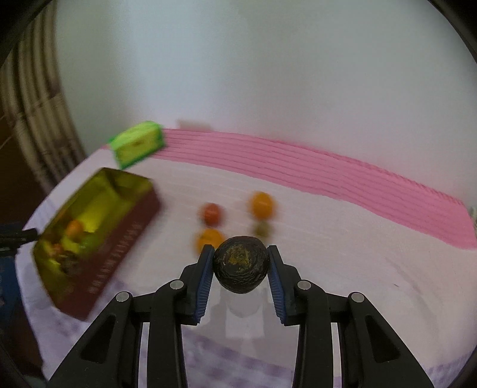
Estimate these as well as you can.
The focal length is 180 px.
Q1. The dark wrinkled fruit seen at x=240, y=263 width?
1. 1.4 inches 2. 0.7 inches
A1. 1. 1.4 inches

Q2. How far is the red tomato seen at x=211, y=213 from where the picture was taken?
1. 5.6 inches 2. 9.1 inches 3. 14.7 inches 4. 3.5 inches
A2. 2. 9.1 inches

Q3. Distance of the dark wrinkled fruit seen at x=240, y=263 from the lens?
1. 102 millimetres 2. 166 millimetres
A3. 1. 102 millimetres

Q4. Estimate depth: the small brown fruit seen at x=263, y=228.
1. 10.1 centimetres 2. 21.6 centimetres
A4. 2. 21.6 centimetres

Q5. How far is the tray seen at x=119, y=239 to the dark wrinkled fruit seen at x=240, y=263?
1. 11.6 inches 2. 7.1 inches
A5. 2. 7.1 inches

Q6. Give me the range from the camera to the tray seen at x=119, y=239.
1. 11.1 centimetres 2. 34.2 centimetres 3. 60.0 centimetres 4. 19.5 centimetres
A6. 4. 19.5 centimetres

